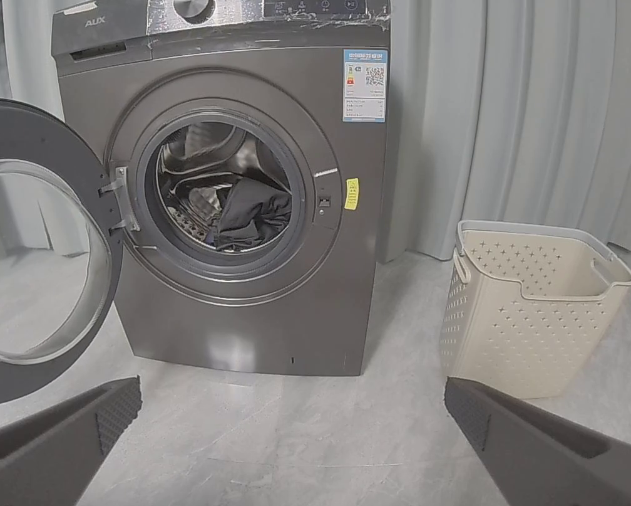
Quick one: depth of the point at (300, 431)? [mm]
About 666 mm.
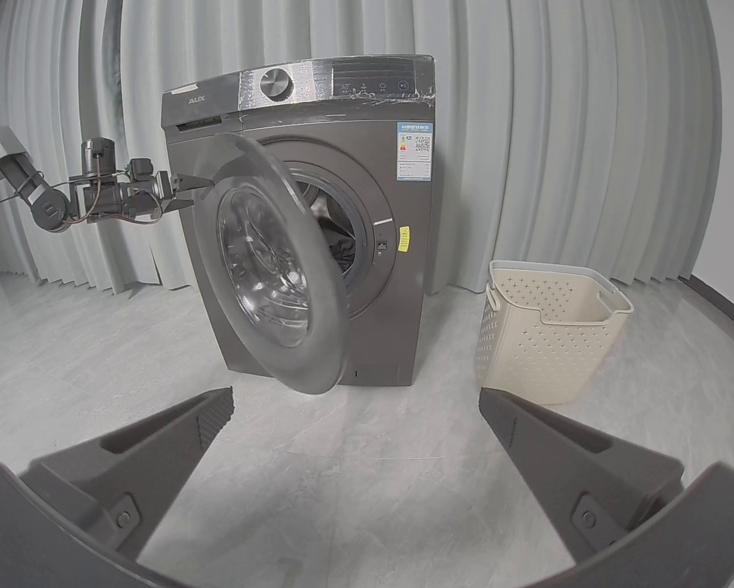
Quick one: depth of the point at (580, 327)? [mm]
About 546 mm.
